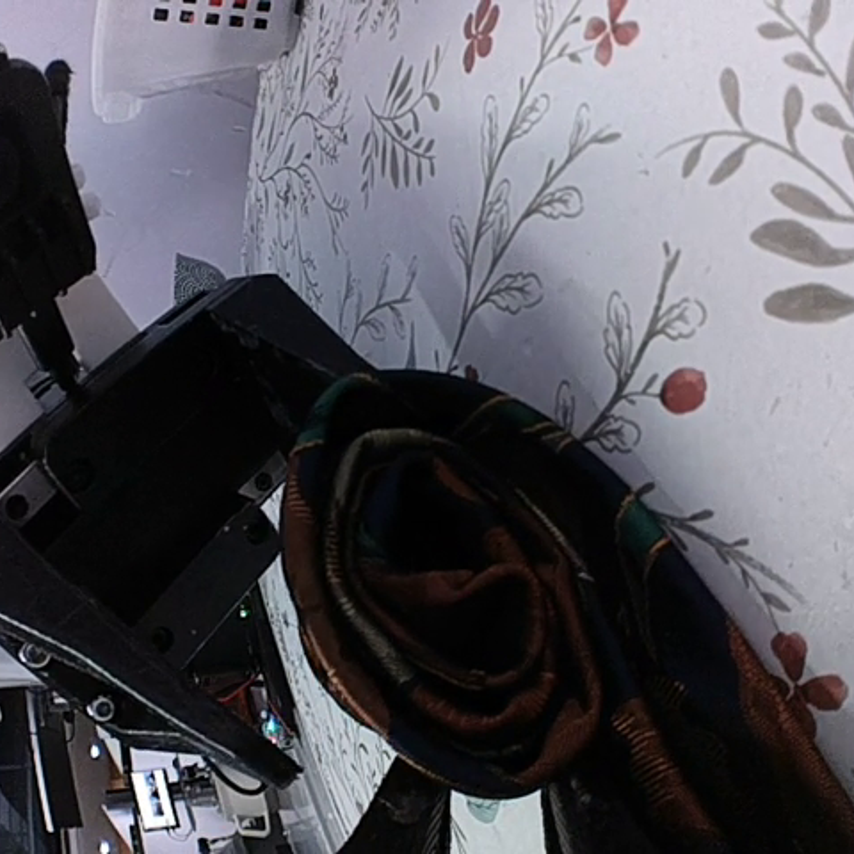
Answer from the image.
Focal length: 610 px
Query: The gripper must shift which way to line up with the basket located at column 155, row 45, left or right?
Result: left
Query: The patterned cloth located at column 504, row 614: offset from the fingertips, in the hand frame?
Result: 0.1 cm to the right / 2.7 cm up / 0.1 cm forward
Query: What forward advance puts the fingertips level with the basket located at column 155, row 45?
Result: 22.9 cm
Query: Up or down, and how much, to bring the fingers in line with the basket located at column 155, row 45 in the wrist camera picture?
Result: 15.9 cm up
